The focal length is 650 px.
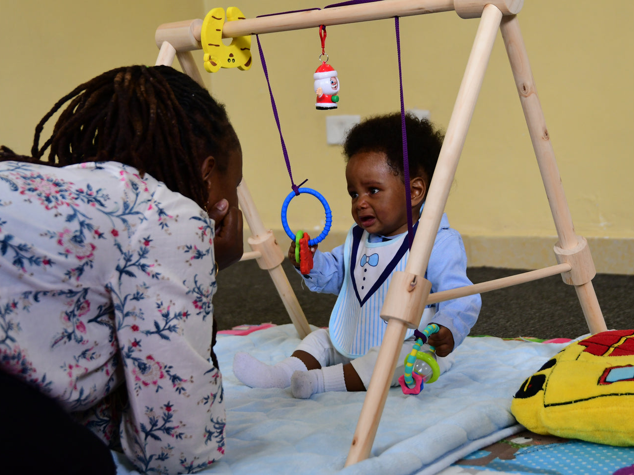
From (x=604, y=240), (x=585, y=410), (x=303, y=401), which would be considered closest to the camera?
(x=585, y=410)

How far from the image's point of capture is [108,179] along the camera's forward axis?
59 centimetres

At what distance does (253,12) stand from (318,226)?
0.81 meters

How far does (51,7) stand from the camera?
191 cm

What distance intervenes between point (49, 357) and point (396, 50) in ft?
5.64

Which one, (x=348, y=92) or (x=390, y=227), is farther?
(x=348, y=92)

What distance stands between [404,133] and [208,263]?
12.2 inches

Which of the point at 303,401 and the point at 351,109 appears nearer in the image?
the point at 303,401

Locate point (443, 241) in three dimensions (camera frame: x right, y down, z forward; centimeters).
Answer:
(21, 1, 108)

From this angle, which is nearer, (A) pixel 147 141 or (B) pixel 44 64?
(A) pixel 147 141

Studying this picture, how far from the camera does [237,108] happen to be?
246cm

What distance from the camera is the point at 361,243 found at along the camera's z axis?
1.18 meters

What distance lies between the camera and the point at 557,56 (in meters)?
1.88

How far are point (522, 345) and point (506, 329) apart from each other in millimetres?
283

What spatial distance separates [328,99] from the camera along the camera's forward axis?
3.31ft

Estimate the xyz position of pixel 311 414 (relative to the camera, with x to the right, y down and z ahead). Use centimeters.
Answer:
(-1, 24, 90)

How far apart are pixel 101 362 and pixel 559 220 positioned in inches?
28.4

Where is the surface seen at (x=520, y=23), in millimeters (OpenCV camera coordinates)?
(593, -624, 1896)

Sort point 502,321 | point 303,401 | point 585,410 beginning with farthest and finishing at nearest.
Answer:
point 502,321 → point 303,401 → point 585,410

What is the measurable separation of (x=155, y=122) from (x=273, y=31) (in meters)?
0.37

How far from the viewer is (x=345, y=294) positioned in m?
1.17

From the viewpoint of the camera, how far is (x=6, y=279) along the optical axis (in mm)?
532

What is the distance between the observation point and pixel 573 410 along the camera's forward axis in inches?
30.1
